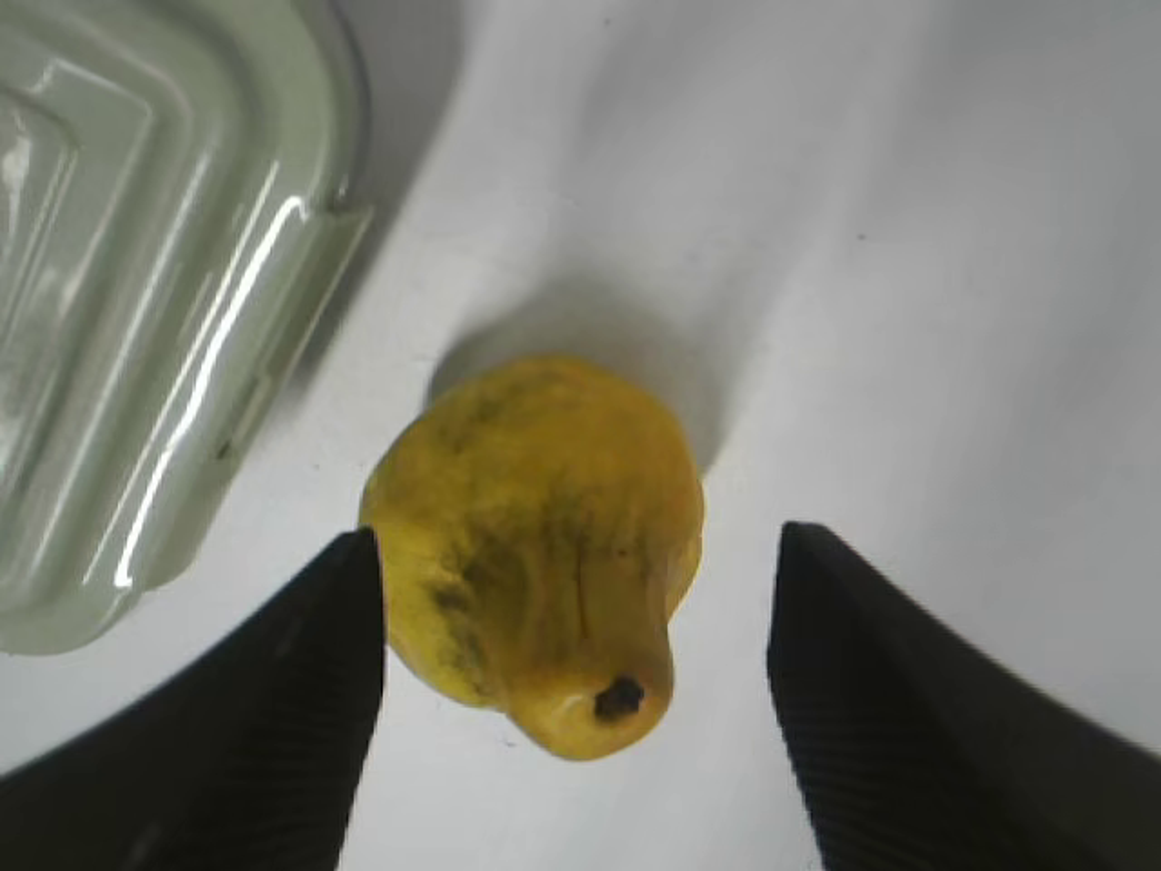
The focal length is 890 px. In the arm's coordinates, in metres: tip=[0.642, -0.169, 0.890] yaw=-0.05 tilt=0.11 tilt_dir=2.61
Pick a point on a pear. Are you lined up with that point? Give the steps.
Pear: pixel (537, 545)
Spot straight below the gripper: (594, 465)
Offset right in the picture ~ -0.009 m
Offset up in the picture ~ -0.007 m
Picture right, in the arm's axes = (cos(yaw), sin(yaw)) = (cos(-0.05), sin(-0.05)) = (0.999, -0.050)
Picture up, in the arm's axes = (-sin(yaw), cos(yaw)) = (0.050, 0.999)
Move = offset right * picture right + offset up * picture up = -0.009 * (0.999, -0.050) + (-0.007) * (0.050, 0.999) = (-0.009, -0.007) m
Target = tip + move = (0.642, -0.169) + (-0.009, -0.007) = (0.633, -0.176) m
Length of the move = sqrt((-0.009)**2 + (-0.007)**2) = 0.011 m
Lined up (within 0.02 m)? 0.011 < 0.02, so yes
